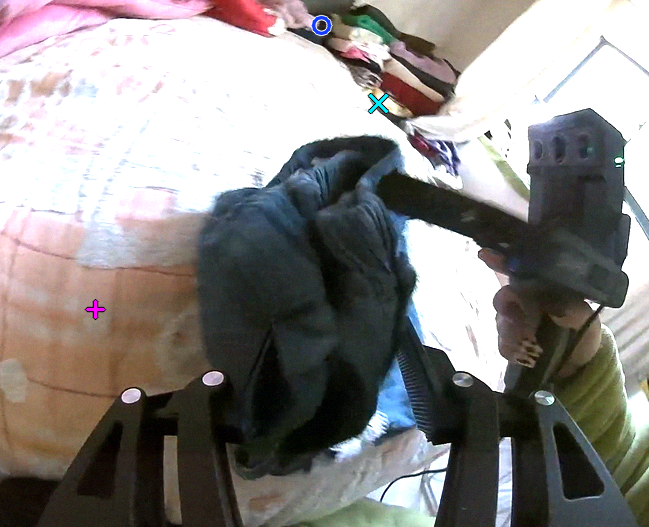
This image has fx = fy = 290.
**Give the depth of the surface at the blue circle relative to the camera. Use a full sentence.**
The surface at the blue circle sits 138.1 cm from the camera.

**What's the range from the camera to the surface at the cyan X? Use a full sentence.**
From the viewpoint of this photo, the surface at the cyan X is 158.4 cm away.

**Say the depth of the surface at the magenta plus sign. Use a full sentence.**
The estimated depth of the surface at the magenta plus sign from the camera is 12.3 cm.

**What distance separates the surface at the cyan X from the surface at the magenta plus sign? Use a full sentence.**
Measured point to point, the surface at the cyan X and the surface at the magenta plus sign are 184.9 cm apart.

